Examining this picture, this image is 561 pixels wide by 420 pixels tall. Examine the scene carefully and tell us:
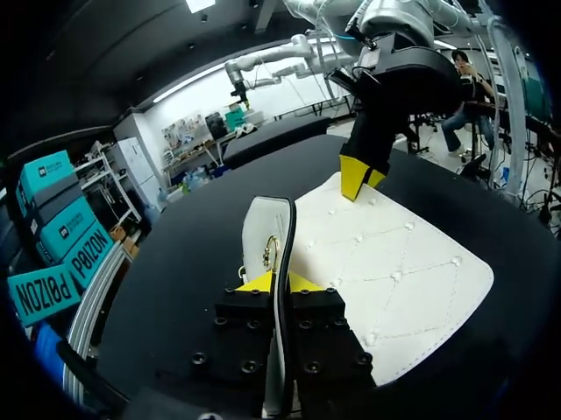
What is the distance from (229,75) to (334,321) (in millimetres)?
1457

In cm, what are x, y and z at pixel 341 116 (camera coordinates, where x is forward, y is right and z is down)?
(440.4, 165.6, -248.0)

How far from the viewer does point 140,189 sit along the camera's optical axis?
123.80 inches

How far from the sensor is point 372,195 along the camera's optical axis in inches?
6.22

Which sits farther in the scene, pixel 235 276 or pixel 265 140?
pixel 265 140

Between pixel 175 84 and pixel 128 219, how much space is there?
3.554 m

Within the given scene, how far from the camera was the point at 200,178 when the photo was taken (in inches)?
138.42

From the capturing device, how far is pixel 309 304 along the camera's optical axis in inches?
3.01

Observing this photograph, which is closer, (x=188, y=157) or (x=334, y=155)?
(x=334, y=155)

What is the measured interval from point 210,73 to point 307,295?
5542mm

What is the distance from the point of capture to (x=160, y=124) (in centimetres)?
403.2

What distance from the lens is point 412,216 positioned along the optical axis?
4.67 inches

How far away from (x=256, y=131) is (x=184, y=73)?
3806 mm

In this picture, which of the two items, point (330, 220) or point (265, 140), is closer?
point (330, 220)

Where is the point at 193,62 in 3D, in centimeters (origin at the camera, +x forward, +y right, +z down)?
(319.2, -218.6, -366.8)

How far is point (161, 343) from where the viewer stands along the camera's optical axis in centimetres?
14.2

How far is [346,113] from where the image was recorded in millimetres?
4370
